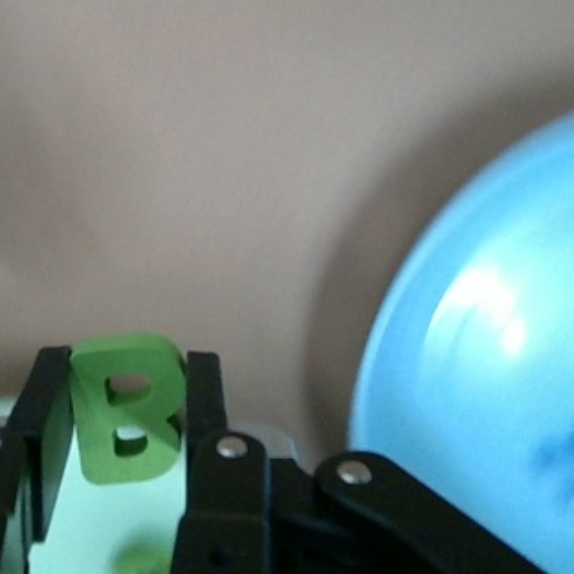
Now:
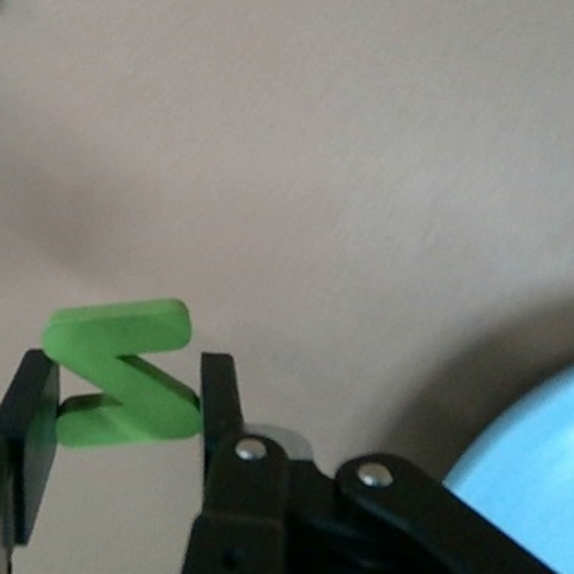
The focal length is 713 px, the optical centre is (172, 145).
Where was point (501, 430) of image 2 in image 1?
[527, 183]
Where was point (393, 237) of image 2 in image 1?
out of view
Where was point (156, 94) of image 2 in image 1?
out of view
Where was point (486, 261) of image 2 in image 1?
[548, 23]
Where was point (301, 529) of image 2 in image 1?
on the gripper
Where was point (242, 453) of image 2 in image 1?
on the gripper
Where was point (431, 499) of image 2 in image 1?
on the gripper
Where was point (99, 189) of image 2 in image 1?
out of view
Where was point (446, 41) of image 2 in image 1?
out of view
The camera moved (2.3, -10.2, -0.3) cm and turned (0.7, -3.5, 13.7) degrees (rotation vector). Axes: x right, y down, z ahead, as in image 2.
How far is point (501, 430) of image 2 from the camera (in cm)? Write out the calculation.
In image 1: (527, 183)
Lens distortion: small
Corrected for the turn = (527, 183) rotated by (-0.7, 3.5, -13.7) degrees = (583, 100)
Shift in y = 100 − 430 = -330 px
Pixels from centre = 100 − 145 = -45 px
Depth = (focal length × move down − pixels from centre × move ahead) / shift = (713 × (-10.2) − (-45) × (-0.3)) / (-330) = (-7272.6 − 13.5) / (-330) = -7286.1 / (-330) = 22.1 cm
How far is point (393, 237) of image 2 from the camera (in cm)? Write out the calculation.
In image 1: out of view, so can't triangulate
Estimated depth ≈ 22.0 cm
